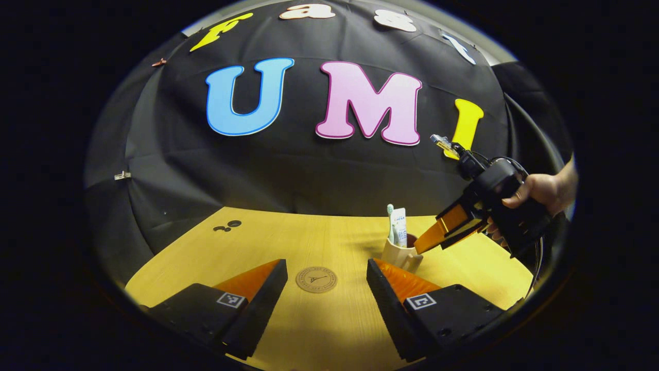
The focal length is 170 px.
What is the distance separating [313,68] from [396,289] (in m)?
0.597

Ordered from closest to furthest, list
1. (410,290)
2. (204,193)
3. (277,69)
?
(410,290), (277,69), (204,193)

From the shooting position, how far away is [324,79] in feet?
1.323

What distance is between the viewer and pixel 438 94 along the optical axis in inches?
16.39

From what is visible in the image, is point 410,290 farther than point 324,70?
No

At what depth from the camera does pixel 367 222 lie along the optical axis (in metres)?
0.587

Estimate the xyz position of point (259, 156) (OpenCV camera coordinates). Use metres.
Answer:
(-0.227, -0.123, 0.502)

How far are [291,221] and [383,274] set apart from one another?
0.476 metres

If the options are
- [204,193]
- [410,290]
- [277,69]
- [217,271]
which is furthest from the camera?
[204,193]

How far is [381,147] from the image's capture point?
20.16 inches

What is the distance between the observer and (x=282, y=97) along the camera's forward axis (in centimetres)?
41.7

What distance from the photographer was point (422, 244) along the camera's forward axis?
9.60 inches

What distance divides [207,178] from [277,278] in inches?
23.22

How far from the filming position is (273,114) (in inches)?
17.02

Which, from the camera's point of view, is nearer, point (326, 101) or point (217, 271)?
point (217, 271)

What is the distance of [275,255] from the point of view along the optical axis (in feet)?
1.216

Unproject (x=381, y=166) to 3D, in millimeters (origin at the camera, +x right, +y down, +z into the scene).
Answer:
(181, -92, 542)

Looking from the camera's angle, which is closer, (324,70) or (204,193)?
(324,70)

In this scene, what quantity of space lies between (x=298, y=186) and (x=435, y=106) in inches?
24.24

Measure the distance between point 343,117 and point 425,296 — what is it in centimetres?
51.1

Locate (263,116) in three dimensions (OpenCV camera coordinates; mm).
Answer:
(-197, -253, 431)

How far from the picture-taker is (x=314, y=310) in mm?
218

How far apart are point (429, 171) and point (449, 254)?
35.2 centimetres
